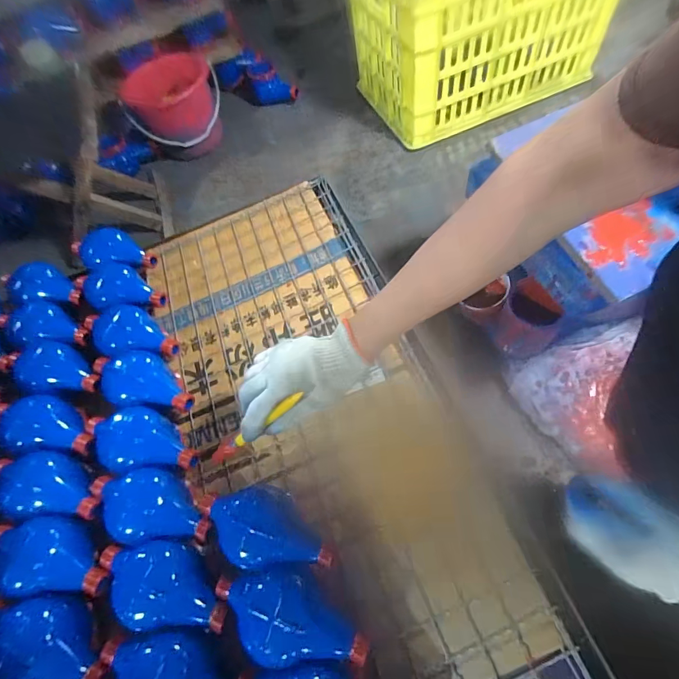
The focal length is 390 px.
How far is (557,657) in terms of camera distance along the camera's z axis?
0.376 meters

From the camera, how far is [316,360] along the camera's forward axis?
399 mm

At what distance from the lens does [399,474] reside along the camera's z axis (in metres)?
0.502

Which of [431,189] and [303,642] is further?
[431,189]

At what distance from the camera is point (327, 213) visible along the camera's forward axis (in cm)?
68.1

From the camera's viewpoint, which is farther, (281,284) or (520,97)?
(520,97)

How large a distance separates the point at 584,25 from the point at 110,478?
3.738ft

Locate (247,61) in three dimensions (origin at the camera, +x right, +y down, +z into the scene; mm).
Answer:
(-239, -724, 1014)

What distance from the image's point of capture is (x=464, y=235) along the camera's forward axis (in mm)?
310

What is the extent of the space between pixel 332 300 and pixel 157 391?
0.276 meters

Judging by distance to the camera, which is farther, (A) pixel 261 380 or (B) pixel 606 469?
(B) pixel 606 469

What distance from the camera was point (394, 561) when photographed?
1.445ft

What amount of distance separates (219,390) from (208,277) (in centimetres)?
21.4

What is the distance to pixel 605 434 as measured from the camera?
549 mm

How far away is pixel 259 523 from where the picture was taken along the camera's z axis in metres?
0.403

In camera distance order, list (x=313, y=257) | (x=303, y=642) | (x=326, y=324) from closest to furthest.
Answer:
(x=303, y=642), (x=326, y=324), (x=313, y=257)

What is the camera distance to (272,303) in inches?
24.49

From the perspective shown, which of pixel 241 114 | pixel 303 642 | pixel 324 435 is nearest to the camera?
pixel 303 642

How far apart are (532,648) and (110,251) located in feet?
2.481

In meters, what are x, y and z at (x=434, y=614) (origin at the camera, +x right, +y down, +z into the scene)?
(0.101, 0.290, 0.412)

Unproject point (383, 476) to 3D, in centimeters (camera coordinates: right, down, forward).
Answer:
(5.6, 17.6, 50.1)

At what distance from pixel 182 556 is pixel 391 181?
80.1 cm

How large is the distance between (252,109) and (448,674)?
1.216m
